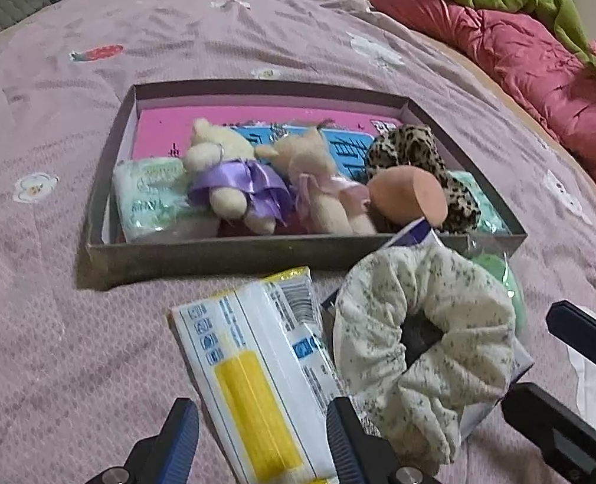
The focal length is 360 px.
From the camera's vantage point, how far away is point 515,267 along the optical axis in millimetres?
269

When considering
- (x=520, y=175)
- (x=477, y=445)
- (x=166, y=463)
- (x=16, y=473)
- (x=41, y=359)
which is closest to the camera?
(x=166, y=463)

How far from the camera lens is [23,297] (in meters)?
0.160

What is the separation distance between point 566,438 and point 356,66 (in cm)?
50.2

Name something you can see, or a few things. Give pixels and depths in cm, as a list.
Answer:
- gray tray (210, 255): 18.7 cm
- floral scrunchie (429, 338): 17.7 cm

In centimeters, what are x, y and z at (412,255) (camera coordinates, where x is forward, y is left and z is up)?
(18.5, -6.0, -0.6)

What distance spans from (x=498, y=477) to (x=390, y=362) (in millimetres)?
100

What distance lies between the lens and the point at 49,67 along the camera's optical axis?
1.179 feet

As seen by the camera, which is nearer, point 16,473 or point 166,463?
point 166,463

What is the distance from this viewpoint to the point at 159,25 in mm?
486

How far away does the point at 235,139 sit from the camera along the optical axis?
236 mm

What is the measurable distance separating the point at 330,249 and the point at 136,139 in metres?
0.205

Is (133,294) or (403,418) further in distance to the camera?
(133,294)

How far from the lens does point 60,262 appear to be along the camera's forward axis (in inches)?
7.41

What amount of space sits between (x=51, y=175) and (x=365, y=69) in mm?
422

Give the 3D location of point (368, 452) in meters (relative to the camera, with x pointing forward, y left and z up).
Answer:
(0.082, -0.020, -0.054)

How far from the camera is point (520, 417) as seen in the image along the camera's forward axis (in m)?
0.099

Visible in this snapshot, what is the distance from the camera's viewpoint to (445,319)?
0.160 metres
